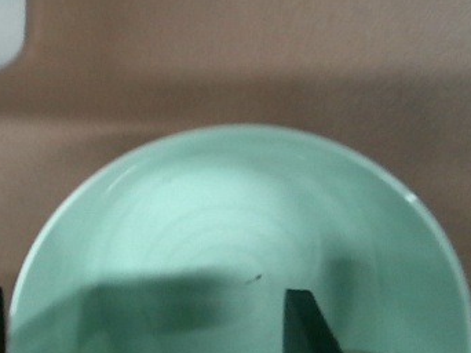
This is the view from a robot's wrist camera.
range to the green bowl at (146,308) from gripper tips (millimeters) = 14
